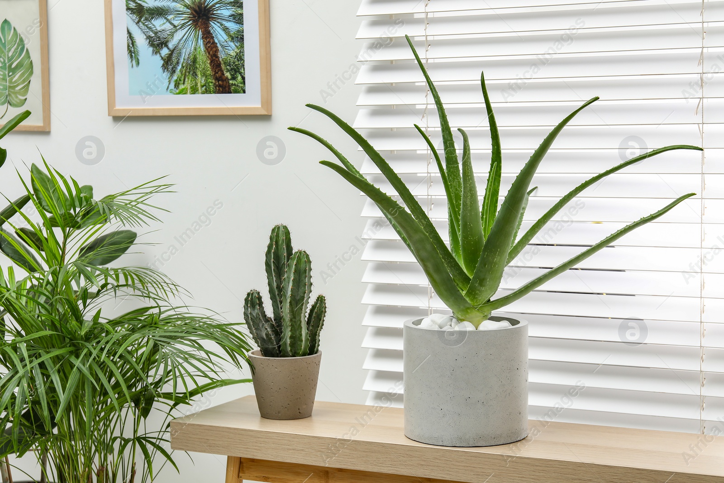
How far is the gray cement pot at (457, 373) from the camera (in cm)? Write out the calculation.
Opposite edges: (496, 317), (496, 444)
Actual size ≈ 17.2 cm
Size in the image = 444 − 317 = 127 px
Focal length ≈ 1520 px
Distance = focal length × actual size / size in the image = 1520 × 17.2 / 127 = 205.9 cm
